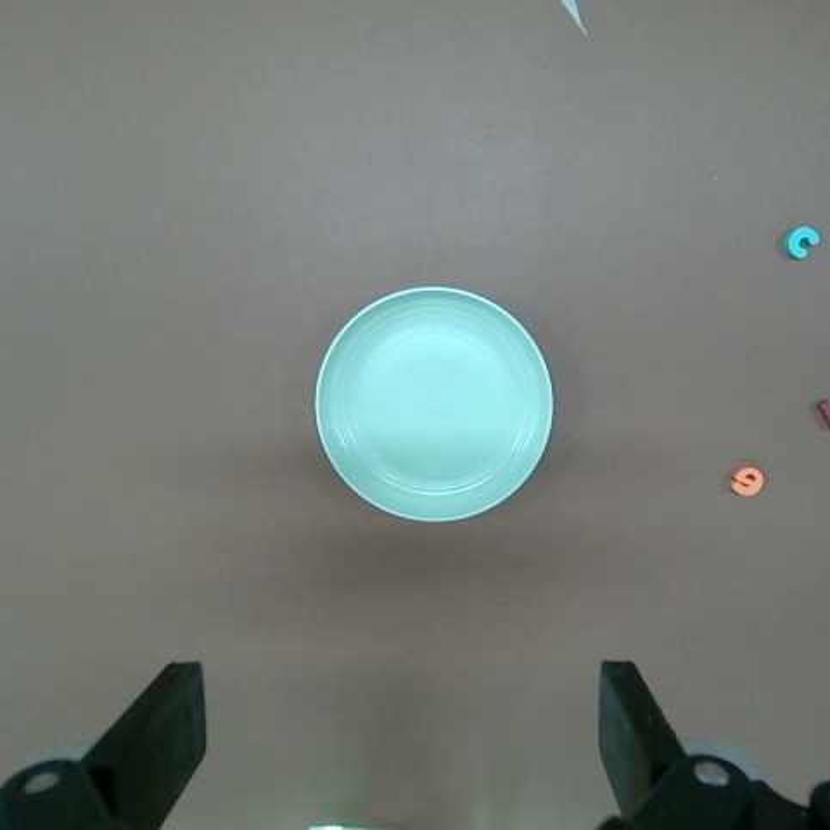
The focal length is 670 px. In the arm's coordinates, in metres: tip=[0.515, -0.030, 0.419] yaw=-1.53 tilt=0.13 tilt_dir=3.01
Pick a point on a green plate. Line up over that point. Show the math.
Green plate: pixel (434, 388)
Going straight down, the gripper lands at: (444, 390)
Error right in the picture ≈ -0.009 m
Error up in the picture ≈ 0.002 m
Picture right, in the arm's axes = (cos(yaw), sin(yaw)) = (cos(-1.53), sin(-1.53)) = (0.041, -0.999)
Picture up, in the arm's axes = (-sin(yaw), cos(yaw)) = (0.999, 0.041)
Move = error right × picture right + error up × picture up = -0.009 × (0.041, -0.999) + 0.002 × (0.999, 0.041) = (0.002, 0.009) m
New position = tip + move = (0.515, -0.030) + (0.002, 0.009) = (0.517, -0.021) m
Length of the move = √(0.002² + 0.009²) = 0.009 m
Already lined up (within 0.02 m)? 0.009 < 0.02, so yes
